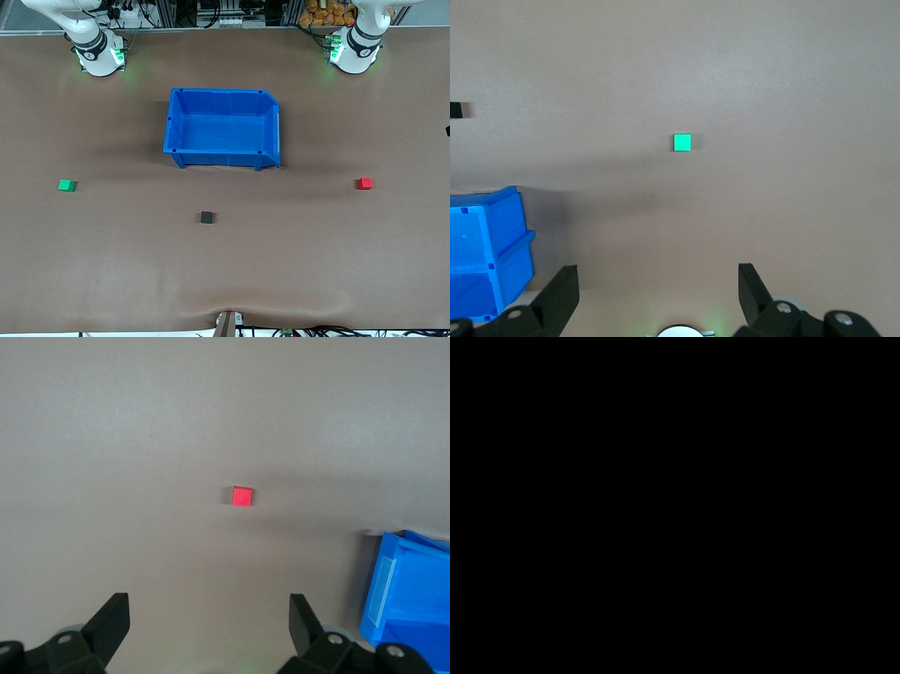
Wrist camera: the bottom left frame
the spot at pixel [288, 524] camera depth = 23.0 in.
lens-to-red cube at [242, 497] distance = 21.6 in.
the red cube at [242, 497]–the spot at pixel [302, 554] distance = 7.5 in.
